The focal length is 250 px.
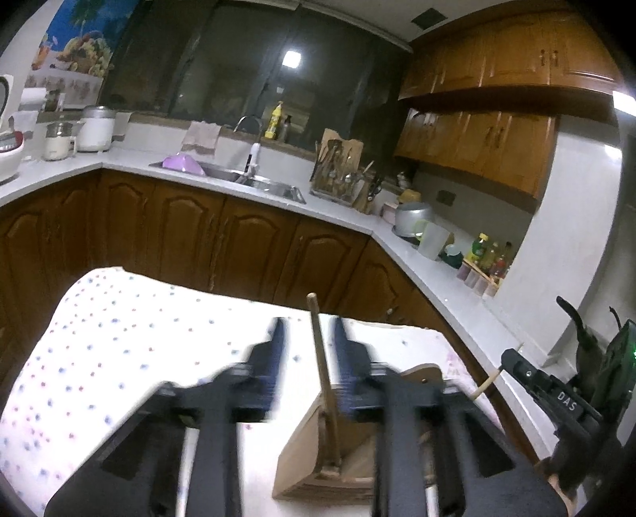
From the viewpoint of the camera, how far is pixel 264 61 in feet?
4.229

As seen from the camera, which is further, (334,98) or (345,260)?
(334,98)

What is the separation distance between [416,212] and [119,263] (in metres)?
1.610

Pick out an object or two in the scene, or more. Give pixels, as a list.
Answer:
- wooden utensil holder (338, 449)
- wooden stick utensil (322, 370)

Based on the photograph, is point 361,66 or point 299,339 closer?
point 299,339

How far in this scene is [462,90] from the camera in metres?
0.807

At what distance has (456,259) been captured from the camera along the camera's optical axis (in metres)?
1.074

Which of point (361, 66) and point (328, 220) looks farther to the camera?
point (361, 66)

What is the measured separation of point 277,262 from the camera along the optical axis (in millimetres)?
1192

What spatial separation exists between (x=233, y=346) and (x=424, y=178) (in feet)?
5.968

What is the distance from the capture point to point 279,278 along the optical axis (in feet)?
4.046

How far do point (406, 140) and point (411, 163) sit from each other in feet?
0.985

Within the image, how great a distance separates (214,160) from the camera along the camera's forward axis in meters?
1.404

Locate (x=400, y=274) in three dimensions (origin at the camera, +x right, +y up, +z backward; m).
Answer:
(0.356, -0.048, -0.885)

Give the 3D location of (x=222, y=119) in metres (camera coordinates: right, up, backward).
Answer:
(-0.578, 0.977, -1.425)

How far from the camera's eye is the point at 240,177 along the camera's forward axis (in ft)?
4.244

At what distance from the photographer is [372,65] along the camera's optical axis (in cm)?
136.4

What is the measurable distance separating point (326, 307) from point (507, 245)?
1.017 m
